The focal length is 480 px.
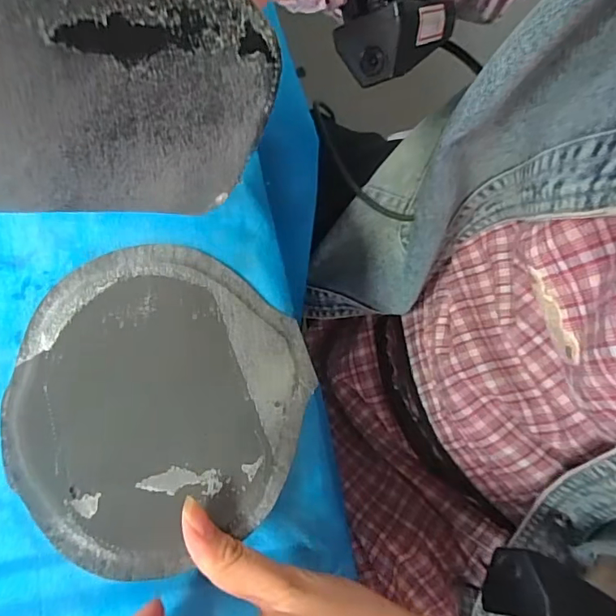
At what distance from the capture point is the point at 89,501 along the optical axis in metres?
0.196

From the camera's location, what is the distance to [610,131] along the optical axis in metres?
0.195

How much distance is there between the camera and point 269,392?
0.234 metres

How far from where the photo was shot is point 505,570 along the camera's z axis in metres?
0.246

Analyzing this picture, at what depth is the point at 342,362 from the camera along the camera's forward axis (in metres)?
0.437

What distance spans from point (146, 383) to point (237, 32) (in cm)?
16.3

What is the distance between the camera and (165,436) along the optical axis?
215mm

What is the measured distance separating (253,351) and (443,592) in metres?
0.282

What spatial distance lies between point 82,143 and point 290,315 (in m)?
0.156

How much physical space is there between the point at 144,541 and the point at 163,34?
18.7 cm

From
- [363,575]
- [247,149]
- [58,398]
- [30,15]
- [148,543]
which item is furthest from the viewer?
[363,575]

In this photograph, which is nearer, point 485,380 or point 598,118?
point 598,118

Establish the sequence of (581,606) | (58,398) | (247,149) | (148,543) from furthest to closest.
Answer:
(581,606) > (58,398) > (148,543) > (247,149)

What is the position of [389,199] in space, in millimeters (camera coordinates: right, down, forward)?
(59, -84, 386)

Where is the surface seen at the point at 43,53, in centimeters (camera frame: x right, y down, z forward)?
(-5.5, -5.3, 9.1)

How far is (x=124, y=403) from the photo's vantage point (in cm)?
21.9

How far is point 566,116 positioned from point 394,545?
318 millimetres

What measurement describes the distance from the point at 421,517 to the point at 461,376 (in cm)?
14.0

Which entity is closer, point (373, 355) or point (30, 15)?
point (30, 15)

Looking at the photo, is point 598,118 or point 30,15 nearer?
point 30,15

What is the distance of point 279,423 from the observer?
0.226 m

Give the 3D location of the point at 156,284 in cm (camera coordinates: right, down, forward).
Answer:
(-7.9, -1.2, 23.5)

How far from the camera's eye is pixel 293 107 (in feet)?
1.268
